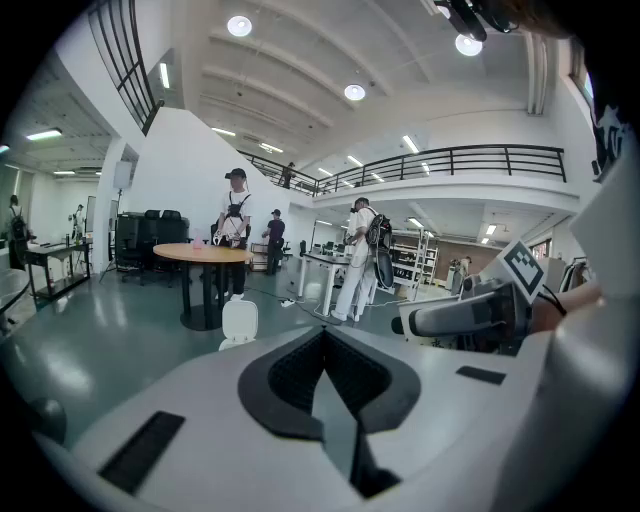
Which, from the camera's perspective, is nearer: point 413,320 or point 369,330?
point 413,320

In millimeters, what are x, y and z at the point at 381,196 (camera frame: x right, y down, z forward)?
(1564, -1545, 3566)

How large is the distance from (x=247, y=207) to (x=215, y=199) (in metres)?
1.843

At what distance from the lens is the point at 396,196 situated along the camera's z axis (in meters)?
3.285

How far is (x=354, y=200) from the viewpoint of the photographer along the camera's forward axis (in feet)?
13.883

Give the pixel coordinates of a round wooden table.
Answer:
[199,254]

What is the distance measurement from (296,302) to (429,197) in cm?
338.5

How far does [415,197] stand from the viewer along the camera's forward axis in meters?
2.962

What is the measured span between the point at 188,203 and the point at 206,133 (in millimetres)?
1712

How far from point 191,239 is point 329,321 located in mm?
2436

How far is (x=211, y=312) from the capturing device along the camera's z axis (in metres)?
1.186

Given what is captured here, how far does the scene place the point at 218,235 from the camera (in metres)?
1.643

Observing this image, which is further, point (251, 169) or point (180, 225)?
point (251, 169)

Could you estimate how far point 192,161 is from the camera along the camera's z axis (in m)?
2.317

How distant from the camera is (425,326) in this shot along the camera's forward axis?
0.347 feet

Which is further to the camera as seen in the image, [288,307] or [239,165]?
[239,165]

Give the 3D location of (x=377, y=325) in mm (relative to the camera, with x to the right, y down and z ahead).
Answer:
(760, 916, 1842)

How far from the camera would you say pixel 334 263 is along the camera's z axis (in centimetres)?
183.0
